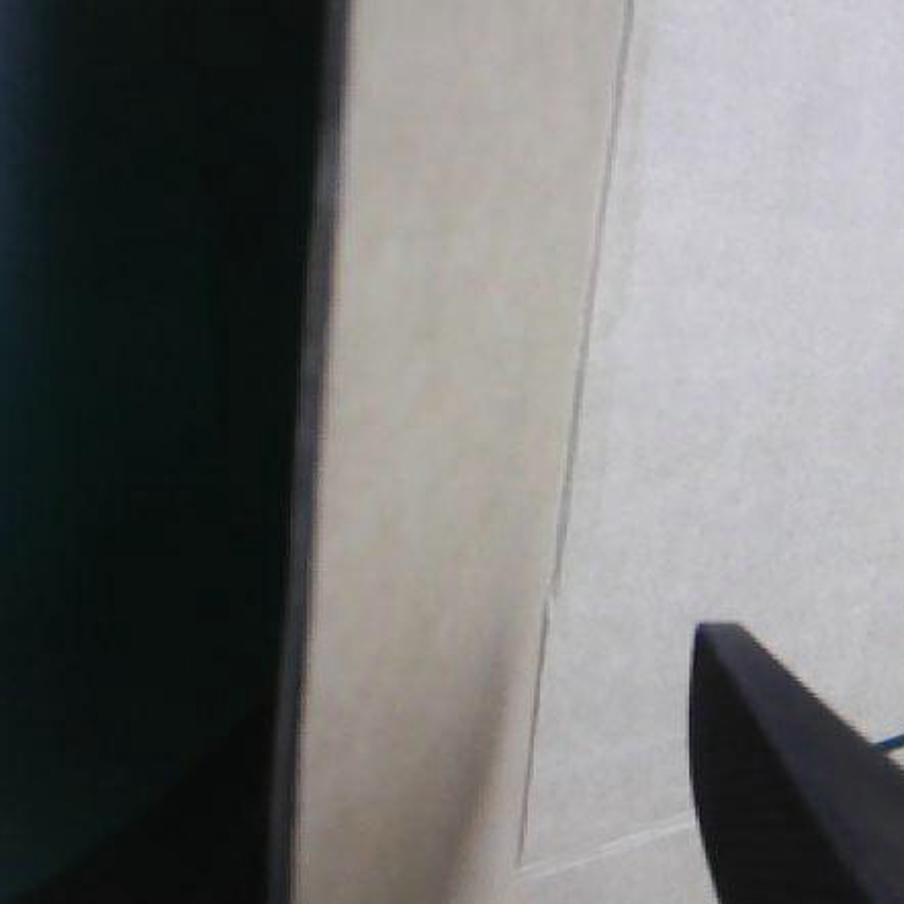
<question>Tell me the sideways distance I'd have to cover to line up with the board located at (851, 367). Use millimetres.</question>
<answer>65 millimetres to the right</answer>
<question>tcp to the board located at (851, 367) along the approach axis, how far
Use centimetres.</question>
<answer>9.0 centimetres</answer>
